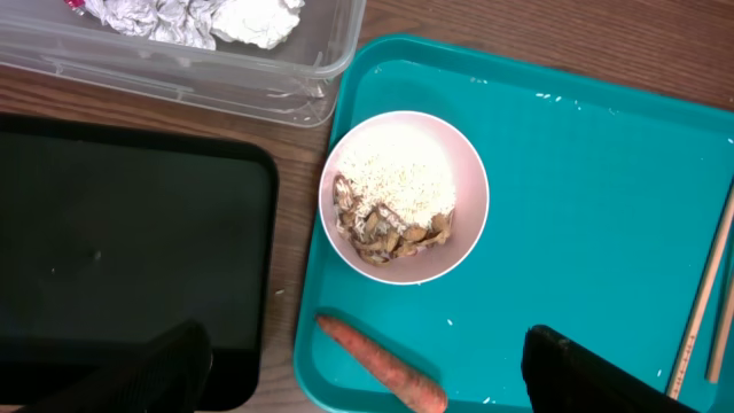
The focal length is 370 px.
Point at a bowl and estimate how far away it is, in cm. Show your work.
Location: (419, 269)
Opposite edges: (404, 111), (404, 283)
Span in pixels = 283 - 111 = 172 px
Real span ≈ 12.1 cm
Depth = focal length * real span / span in pixels = 370 * 12.1 / 172 = 26.0 cm
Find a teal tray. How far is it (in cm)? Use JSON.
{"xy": [608, 155], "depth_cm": 32.8}
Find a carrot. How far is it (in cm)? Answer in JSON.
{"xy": [411, 386], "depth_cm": 28.6}
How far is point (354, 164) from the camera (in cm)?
28.2
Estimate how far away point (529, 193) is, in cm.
31.9
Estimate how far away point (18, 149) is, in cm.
26.5
